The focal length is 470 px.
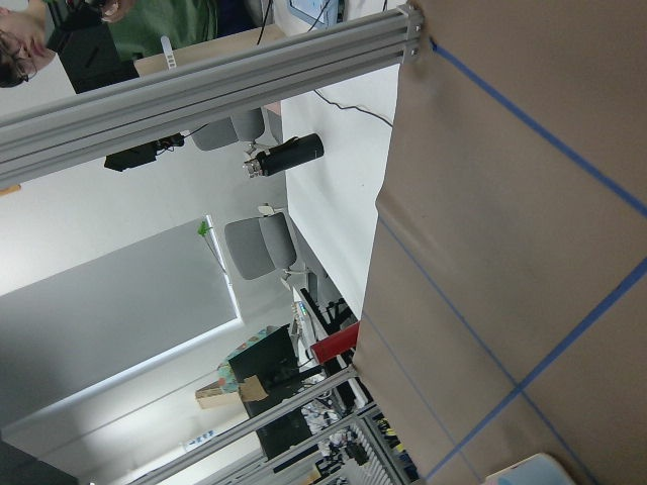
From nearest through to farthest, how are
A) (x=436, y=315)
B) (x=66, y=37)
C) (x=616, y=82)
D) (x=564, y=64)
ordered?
(x=616, y=82)
(x=564, y=64)
(x=436, y=315)
(x=66, y=37)

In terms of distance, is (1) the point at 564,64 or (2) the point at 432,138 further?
(2) the point at 432,138

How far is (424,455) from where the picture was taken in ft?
4.184

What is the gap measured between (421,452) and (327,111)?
96.0 centimetres

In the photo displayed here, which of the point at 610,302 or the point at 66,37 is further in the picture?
the point at 66,37

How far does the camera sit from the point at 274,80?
0.533 m

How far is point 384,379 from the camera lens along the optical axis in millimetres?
1319

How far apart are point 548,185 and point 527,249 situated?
0.099 meters

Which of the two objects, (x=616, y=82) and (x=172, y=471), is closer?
(x=616, y=82)

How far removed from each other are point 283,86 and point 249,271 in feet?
9.057

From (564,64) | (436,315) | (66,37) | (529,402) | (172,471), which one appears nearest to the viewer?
(564,64)

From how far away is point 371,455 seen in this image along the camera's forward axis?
2046 millimetres

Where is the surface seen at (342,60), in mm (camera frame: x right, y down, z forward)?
(21, -217, 561)

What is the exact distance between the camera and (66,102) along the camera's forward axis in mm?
456

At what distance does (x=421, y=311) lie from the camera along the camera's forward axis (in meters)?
0.929

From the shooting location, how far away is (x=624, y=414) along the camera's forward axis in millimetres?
545

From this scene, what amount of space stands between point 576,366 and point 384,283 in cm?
49.2

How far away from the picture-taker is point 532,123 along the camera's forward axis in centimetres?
49.8

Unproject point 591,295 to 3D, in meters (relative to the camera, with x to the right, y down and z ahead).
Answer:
(0.296, 0.061, 0.518)

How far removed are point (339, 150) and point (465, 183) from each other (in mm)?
631

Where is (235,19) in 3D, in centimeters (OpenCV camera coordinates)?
(-28.3, -69.9, 147.3)

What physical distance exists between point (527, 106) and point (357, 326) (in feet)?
3.564

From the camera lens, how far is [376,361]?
4.320 ft
